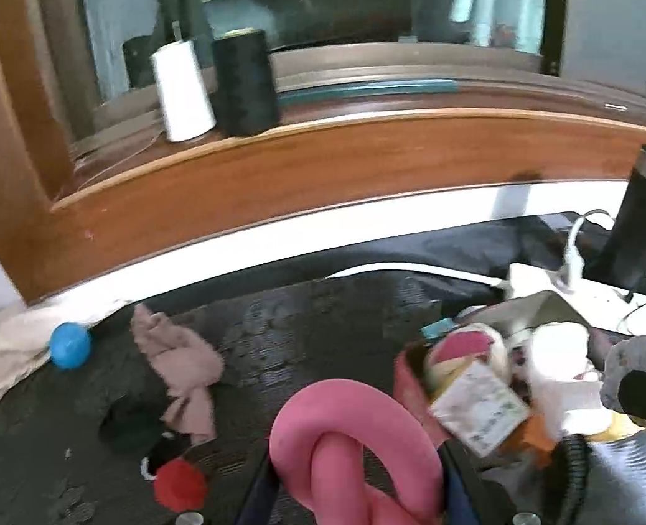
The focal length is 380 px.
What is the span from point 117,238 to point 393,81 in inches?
14.75

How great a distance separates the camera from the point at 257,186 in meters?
0.41

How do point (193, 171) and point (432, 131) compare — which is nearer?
point (193, 171)

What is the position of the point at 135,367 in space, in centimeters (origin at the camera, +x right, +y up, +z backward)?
(-20.1, -10.0, -36.0)

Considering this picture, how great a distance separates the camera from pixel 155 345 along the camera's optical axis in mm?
303

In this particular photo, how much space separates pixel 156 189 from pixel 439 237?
342 millimetres

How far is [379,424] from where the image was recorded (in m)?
0.09

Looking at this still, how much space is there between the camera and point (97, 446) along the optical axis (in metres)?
0.29

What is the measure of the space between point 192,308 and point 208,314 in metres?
0.03

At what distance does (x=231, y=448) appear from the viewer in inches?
11.13

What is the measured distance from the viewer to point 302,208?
44.5 cm

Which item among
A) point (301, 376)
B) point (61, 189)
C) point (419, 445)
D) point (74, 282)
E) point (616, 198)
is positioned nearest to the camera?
point (419, 445)

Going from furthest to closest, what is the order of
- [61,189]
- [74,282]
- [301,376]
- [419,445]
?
[74,282] → [61,189] → [301,376] → [419,445]

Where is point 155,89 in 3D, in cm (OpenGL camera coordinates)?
(-22.0, 23.9, -43.6)

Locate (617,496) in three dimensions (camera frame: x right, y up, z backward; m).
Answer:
(0.167, -0.122, -0.137)

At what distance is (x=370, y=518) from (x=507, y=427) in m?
0.16

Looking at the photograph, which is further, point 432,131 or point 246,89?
point 432,131

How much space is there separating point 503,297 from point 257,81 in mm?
341

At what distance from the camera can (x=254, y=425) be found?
29.9 cm

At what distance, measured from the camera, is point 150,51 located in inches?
16.49

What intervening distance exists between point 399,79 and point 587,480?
1.533 feet

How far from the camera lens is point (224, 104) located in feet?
1.16

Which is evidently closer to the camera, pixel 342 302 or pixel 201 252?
pixel 342 302
